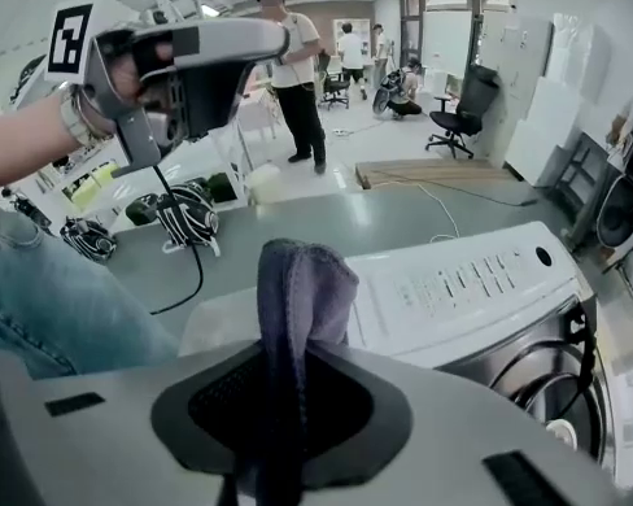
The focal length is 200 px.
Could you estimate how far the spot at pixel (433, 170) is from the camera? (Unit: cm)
183.2 centimeters
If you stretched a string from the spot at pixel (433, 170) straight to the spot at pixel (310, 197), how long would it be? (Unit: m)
1.402 meters
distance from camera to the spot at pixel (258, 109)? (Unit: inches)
70.3 inches
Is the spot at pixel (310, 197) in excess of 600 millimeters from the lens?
yes
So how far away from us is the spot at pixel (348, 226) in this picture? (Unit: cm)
122.4 centimeters
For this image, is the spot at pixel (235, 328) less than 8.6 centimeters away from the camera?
no
